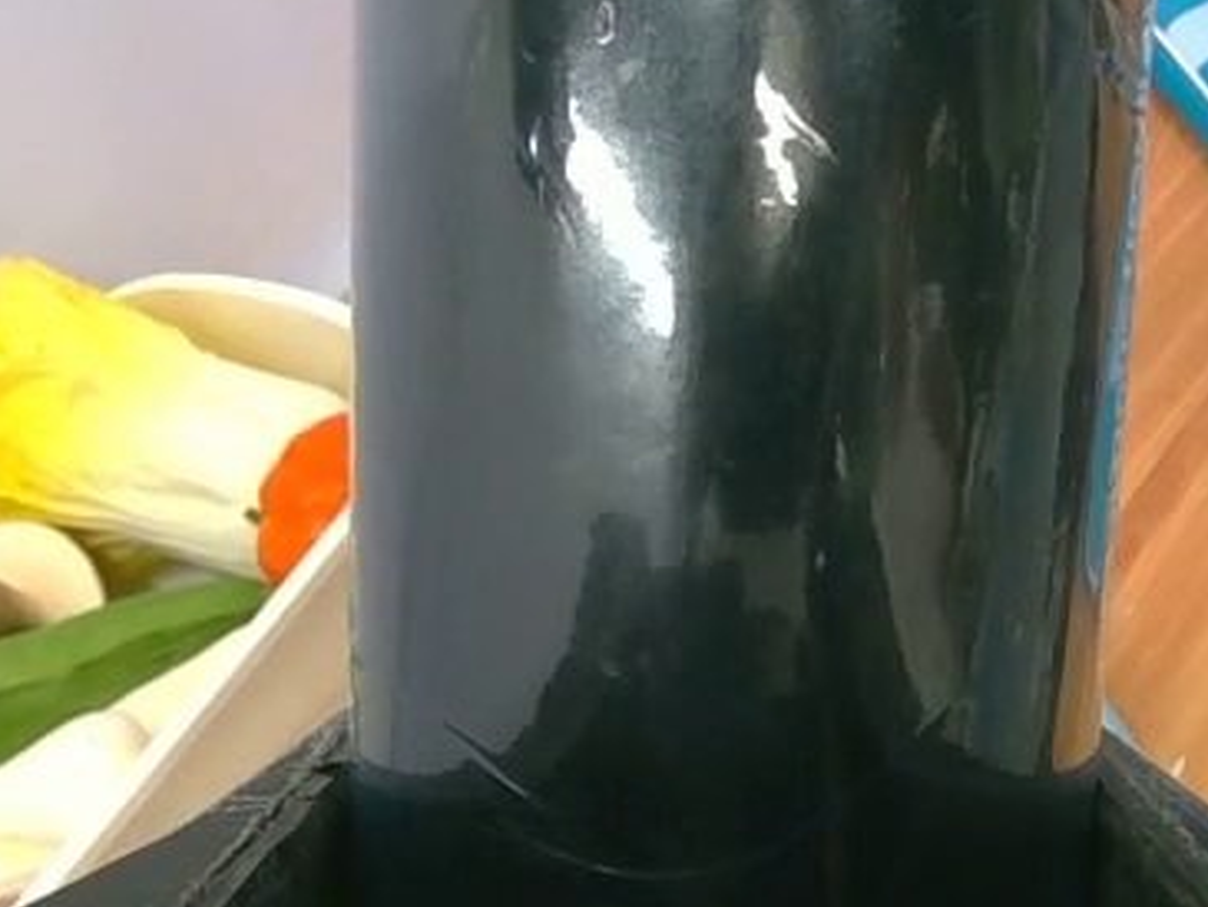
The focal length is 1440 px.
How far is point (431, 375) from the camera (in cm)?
10.5
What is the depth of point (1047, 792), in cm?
11.2
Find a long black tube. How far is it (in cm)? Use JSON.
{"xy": [752, 67], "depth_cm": 9.5}
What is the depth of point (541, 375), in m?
0.100
